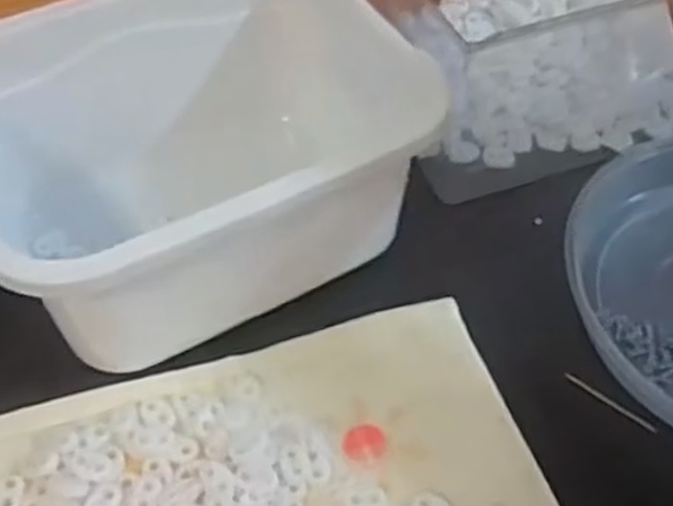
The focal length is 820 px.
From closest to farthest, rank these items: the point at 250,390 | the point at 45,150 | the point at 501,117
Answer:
the point at 250,390
the point at 45,150
the point at 501,117

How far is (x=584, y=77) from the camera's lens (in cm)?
61.0

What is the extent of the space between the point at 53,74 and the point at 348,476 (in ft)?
0.941

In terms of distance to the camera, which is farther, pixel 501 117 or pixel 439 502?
pixel 501 117

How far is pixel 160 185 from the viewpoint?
567mm

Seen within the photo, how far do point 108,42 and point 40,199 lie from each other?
0.104 meters

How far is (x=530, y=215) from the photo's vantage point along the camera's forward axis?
55.0cm

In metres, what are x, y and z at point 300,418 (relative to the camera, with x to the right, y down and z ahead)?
(-0.019, 0.091, 0.444)

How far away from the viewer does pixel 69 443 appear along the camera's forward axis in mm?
431

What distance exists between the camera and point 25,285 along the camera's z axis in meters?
0.365

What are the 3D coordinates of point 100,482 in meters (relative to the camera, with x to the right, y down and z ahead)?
(-0.120, 0.117, 0.416)

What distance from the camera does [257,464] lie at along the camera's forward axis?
1.364 ft

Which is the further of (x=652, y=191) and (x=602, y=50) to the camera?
(x=602, y=50)

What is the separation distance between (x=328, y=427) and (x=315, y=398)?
1.9 cm

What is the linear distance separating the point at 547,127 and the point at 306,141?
174mm

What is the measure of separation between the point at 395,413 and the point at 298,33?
257 mm

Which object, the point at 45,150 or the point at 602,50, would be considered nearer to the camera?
the point at 45,150

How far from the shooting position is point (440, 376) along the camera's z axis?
0.465 metres

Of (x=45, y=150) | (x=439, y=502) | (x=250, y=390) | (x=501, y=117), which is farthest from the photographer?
(x=501, y=117)

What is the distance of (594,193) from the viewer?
0.504 metres

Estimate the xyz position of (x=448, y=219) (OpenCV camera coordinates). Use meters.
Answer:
(0.074, -0.022, 0.540)

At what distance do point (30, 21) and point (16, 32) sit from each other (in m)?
0.010

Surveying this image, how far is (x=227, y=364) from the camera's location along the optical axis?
46.6 centimetres
